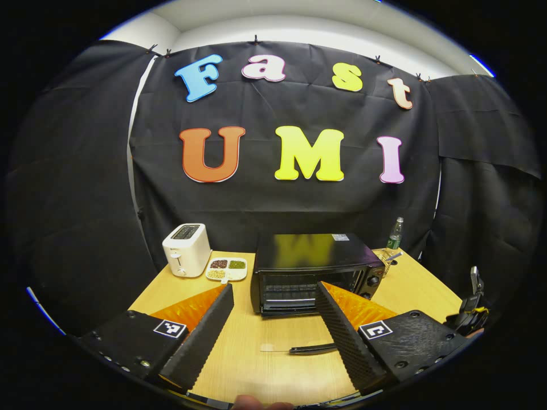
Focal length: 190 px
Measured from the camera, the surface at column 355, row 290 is 0.392 m away.
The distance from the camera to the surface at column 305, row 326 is 0.366 m.
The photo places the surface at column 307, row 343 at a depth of 0.307 m.
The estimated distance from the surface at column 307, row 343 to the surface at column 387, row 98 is 1.297 m.
